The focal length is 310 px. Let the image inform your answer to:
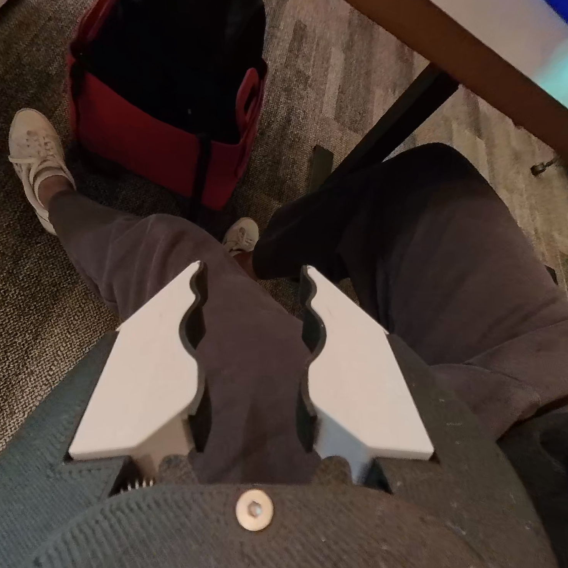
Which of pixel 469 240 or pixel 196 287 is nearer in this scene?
pixel 196 287

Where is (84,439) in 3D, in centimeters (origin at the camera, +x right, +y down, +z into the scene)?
(-4.2, 3.2, 5.9)

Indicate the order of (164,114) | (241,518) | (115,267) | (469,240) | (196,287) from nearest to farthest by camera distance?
(241,518), (196,287), (115,267), (469,240), (164,114)

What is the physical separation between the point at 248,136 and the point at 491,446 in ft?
2.597

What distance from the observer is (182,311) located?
9.9cm

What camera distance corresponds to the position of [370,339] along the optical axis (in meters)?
0.093

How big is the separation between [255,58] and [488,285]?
2.489 ft

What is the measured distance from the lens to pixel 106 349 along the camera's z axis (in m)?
0.083

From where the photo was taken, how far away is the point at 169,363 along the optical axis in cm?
7.9

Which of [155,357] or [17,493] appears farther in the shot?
[155,357]

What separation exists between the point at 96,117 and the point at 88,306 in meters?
0.407

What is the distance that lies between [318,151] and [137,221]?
3.191 ft

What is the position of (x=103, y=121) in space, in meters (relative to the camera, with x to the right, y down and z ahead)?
(-0.388, -0.346, 0.652)

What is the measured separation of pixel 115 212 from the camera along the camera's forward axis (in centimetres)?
43.8

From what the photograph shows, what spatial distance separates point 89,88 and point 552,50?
717 millimetres

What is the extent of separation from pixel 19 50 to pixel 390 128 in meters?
0.985

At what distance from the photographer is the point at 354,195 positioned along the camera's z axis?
1.693 ft

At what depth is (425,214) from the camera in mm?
422

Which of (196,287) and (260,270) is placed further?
(260,270)

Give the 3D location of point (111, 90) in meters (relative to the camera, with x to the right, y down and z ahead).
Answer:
(-0.331, -0.366, 0.584)

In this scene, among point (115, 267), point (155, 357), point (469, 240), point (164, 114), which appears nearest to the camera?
point (155, 357)

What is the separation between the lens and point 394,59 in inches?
68.27

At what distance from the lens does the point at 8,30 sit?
807 millimetres
